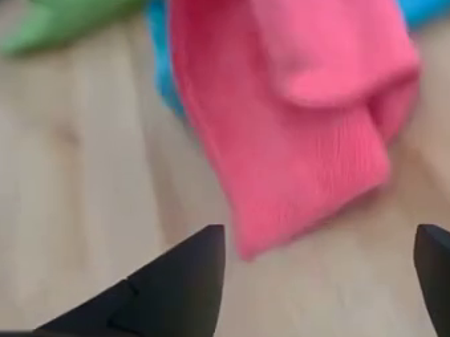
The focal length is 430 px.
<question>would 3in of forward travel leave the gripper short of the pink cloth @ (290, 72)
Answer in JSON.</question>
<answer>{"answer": true}</answer>
